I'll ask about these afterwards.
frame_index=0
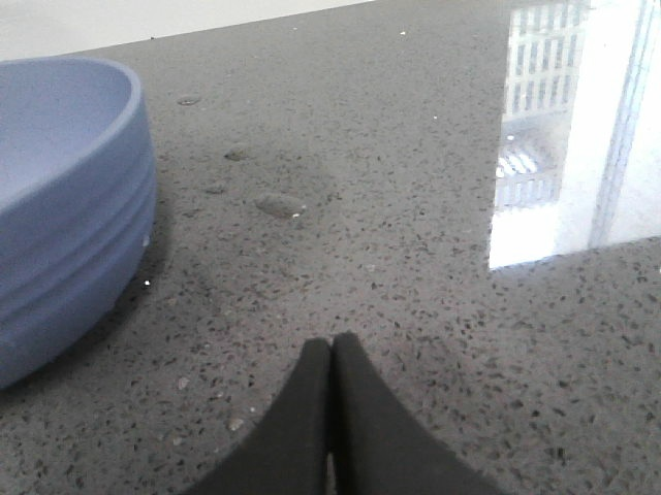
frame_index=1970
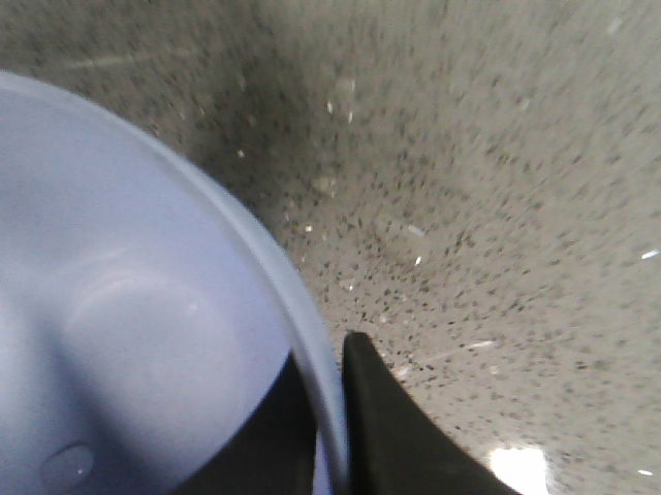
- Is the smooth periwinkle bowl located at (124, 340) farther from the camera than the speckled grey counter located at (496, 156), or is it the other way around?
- The speckled grey counter.
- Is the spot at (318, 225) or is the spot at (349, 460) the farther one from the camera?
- The spot at (318, 225).
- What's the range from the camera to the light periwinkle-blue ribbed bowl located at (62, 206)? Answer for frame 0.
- Approximately 12.1 cm.
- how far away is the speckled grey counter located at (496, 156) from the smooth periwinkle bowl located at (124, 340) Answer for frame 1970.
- Approximately 15.6 cm.
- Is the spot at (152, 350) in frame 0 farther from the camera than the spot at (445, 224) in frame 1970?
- Nope.
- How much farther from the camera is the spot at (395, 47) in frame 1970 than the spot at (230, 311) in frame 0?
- 3.4 cm.
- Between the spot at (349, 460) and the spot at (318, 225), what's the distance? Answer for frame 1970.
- Approximately 13.4 cm.
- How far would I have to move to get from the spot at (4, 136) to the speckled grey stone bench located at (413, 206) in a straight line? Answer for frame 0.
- Approximately 17.5 cm.
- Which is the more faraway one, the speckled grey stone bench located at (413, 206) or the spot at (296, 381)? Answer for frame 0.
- The speckled grey stone bench located at (413, 206).
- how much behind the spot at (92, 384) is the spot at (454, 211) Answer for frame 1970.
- Approximately 5.2 cm.
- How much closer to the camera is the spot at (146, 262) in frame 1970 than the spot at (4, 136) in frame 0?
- 5.9 cm.
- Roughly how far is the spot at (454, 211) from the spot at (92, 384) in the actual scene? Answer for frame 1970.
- Approximately 14.6 cm.
